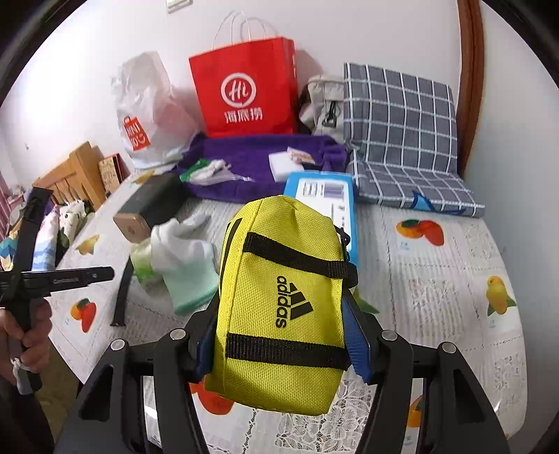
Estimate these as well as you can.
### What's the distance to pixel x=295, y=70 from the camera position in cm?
40.9 centimeters

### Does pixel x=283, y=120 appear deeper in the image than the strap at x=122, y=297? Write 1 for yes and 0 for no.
1

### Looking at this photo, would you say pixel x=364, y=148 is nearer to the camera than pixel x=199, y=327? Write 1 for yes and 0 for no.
0

